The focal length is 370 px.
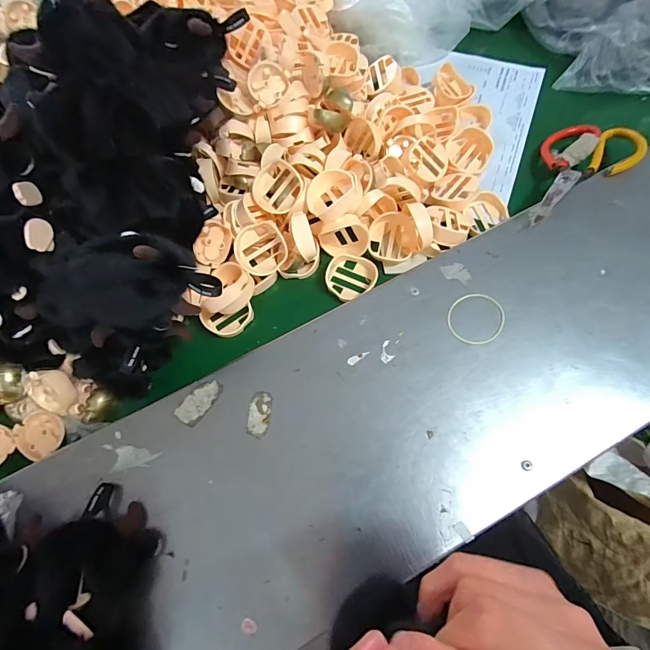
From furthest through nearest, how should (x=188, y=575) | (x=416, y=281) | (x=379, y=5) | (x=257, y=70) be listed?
(x=379, y=5) > (x=257, y=70) > (x=416, y=281) > (x=188, y=575)

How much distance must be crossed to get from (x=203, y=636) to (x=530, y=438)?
317 mm

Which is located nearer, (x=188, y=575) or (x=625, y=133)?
(x=188, y=575)

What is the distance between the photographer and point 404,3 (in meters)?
0.509

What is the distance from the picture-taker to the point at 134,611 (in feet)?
0.946

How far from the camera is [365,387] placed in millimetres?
360

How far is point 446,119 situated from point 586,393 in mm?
382

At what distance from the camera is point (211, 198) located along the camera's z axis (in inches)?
17.66

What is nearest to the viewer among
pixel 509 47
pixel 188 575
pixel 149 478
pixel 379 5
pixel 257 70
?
pixel 188 575

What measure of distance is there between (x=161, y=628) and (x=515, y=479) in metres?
0.314

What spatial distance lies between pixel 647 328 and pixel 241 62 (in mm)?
573

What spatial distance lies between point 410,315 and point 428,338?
0.030 meters

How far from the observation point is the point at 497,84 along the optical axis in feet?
1.769

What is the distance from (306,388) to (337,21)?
0.548 meters

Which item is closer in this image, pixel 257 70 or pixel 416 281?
pixel 416 281

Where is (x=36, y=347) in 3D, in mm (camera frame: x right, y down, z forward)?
(-279, 22, 358)

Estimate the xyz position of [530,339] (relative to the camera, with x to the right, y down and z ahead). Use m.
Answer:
(0.204, 0.014, 0.367)

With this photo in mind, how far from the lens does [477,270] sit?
0.398 meters

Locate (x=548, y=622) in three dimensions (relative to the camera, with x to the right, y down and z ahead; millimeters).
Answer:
(99, 132, 164)

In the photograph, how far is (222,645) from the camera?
29.0cm

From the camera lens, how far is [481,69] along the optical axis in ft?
1.806

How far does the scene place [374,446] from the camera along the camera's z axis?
1.113 feet

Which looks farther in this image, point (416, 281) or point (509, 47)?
point (509, 47)
